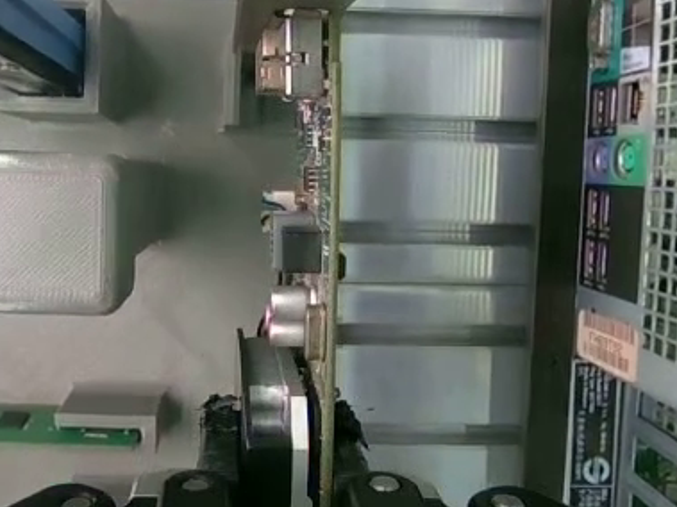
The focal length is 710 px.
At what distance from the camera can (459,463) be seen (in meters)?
0.290

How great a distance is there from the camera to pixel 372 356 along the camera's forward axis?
281 millimetres

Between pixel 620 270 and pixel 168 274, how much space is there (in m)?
0.156

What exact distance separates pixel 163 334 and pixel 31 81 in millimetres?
112

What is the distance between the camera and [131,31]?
0.247 metres

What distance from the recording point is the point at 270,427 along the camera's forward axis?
12.8cm

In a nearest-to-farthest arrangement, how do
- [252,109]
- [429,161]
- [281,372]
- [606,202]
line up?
[281,372], [252,109], [606,202], [429,161]

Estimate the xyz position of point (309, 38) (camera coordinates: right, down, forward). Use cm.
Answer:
(-0.5, -3.9, 12.6)

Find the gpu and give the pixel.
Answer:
(311,165)

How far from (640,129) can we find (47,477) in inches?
9.47

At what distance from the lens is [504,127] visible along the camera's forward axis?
0.908ft

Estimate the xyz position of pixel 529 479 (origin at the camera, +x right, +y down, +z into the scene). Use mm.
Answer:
(71, 85, 280)

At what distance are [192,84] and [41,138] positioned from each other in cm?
5.9

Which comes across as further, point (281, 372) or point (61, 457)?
point (61, 457)

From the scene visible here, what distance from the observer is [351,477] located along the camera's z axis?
117mm

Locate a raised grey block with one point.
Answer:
(41, 229)

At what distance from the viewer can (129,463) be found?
0.262 metres

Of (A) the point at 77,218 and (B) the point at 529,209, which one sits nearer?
(A) the point at 77,218

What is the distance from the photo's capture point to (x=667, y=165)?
21.8 cm
